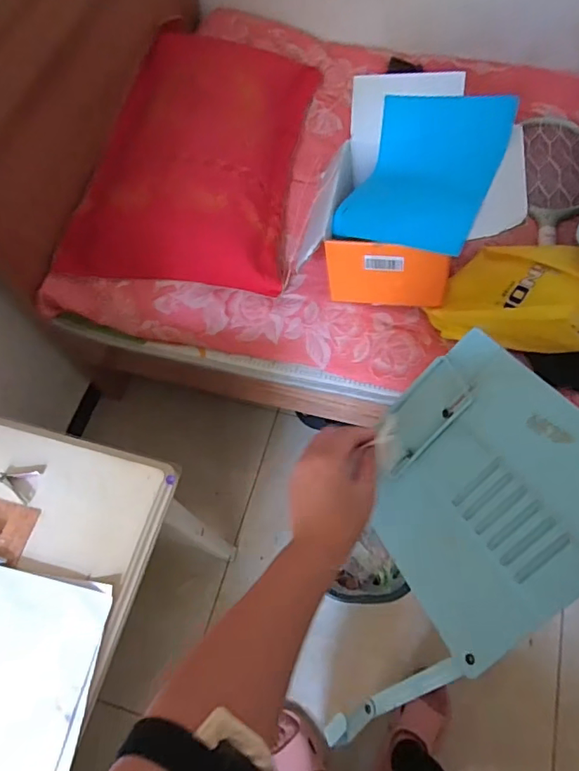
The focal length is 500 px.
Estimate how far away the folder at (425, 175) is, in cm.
92.2
